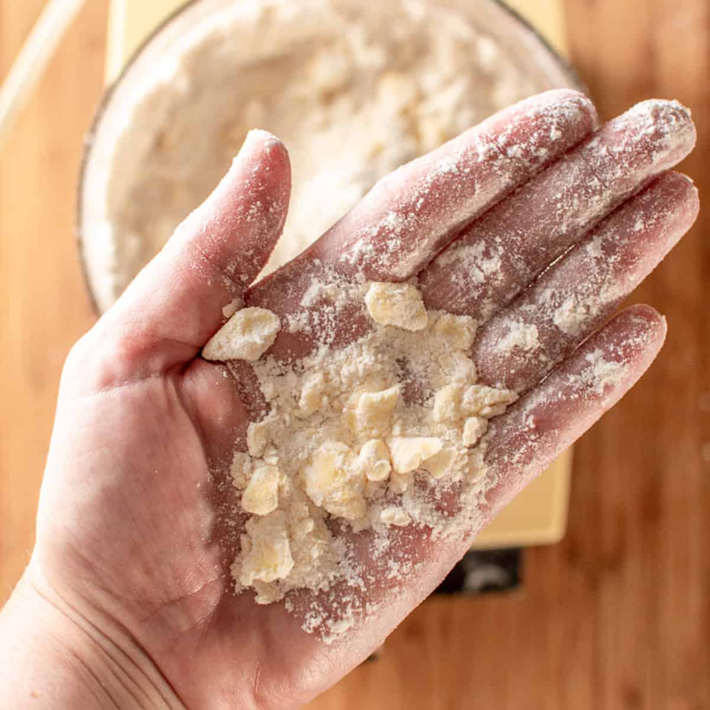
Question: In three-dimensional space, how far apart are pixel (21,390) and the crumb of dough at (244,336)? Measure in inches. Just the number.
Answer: 4.9

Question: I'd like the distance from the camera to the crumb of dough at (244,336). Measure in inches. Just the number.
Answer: 11.4

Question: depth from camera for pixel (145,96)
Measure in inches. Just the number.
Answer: 13.7

